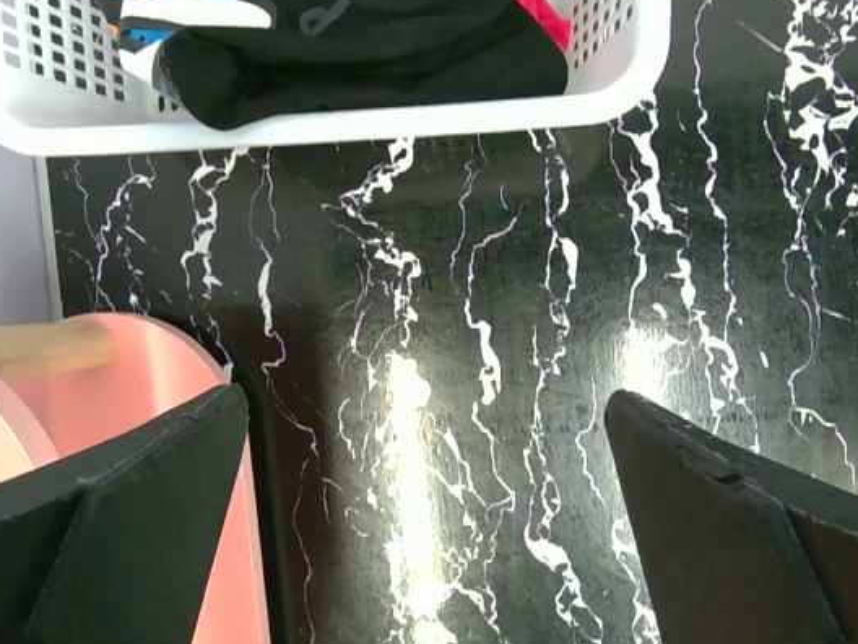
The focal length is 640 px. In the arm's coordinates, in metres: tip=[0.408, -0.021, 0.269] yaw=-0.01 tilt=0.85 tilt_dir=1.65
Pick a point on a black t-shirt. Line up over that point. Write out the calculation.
Black t-shirt: at (400, 23)
Where the gripper would land: (470, 344)
Error right in the picture ≈ -0.033 m
Error up in the picture ≈ 0.163 m
Picture right, in the arm's axes = (cos(yaw), sin(yaw)) = (cos(-0.01), sin(-0.01)) = (1.000, -0.010)
Picture up, in the arm's axes = (-sin(yaw), cos(yaw)) = (0.010, 1.000)
Move = error right · picture right + error up · picture up = -0.033 · (1.000, -0.010) + 0.163 · (0.010, 1.000) = (-0.031, 0.163) m
Goal = tip + move = (0.408, -0.021) + (-0.031, 0.163) = (0.377, 0.142) m
Distance to move = √((-0.031)² + 0.163²) = 0.166 m
Lined up before the move (within 0.02 m)? 0.166 ≥ 0.02, so no
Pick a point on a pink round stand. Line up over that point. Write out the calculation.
Pink round stand: at (124, 405)
Where the gripper would land: (470, 344)
Error right in the picture ≈ -0.219 m
Error up in the picture ≈ -0.042 m
Picture right, in the arm's axes = (cos(yaw), sin(yaw)) = (cos(-0.01), sin(-0.01)) = (1.000, -0.010)
Picture up, in the arm's axes = (-sin(yaw), cos(yaw)) = (0.010, 1.000)
Move = error right · picture right + error up · picture up = -0.219 · (1.000, -0.010) + (-0.042) · (0.010, 1.000) = (-0.219, -0.040) m
Goal = tip + move = (0.408, -0.021) + (-0.219, -0.040) = (0.189, -0.061) m
Distance to move = √((-0.219)² + (-0.040)²) = 0.223 m
Lined up before the move (within 0.02 m)? 0.223 ≥ 0.02, so no
